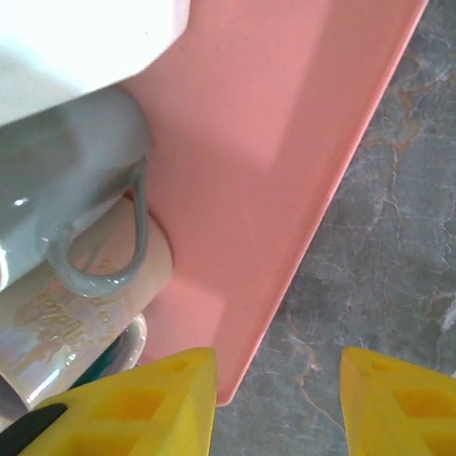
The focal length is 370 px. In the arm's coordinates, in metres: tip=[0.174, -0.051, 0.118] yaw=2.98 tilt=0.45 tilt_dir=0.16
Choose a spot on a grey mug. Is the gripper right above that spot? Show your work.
Grey mug: pixel (55, 180)
Spot straight below the gripper: (374, 183)
Offset right in the picture ≈ -0.111 m
Offset up in the picture ≈ 0.014 m
Picture right, in the arm's axes = (cos(yaw), sin(yaw)) = (cos(2.98), sin(2.98)) = (-0.987, 0.161)
Picture up, in the arm's axes = (-sin(yaw), cos(yaw)) = (-0.161, -0.987)
Move = offset right * picture right + offset up * picture up = -0.111 * (-0.987, 0.161) + 0.014 * (-0.161, -0.987) = (0.107, -0.032) m
Goal = tip + move = (0.174, -0.051) + (0.107, -0.032) = (0.281, -0.083) m
Distance to move = sqrt(0.107^2 + (-0.032)^2) = 0.112 m
Lined up (within 0.02 m)? 0.112 >= 0.02, so no
